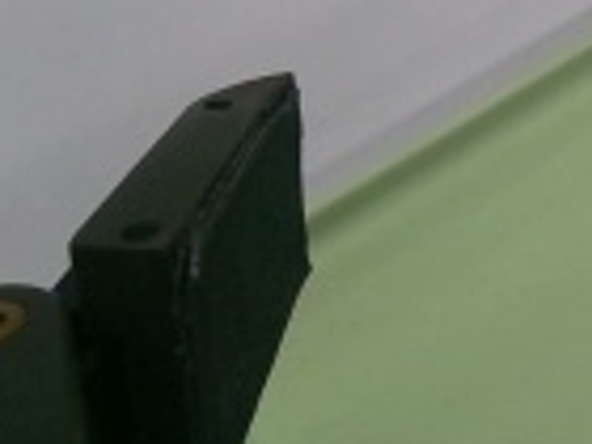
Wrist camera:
* **depth reading for the spot at pixel <416, 124>:** 23 centimeters
* **estimated depth of the spot at pixel <315, 336>:** 21 centimeters
* **sensor-to-spot at pixel <479, 78> distance:** 23 centimeters
* **the spot at pixel <386, 353> depth value:** 21 centimeters
* **the spot at pixel <509, 145> distance from viewpoint:** 22 centimeters
* **the spot at pixel <441, 213> camera range:** 22 centimeters
* **depth reading for the spot at pixel <162, 6>:** 24 centimeters
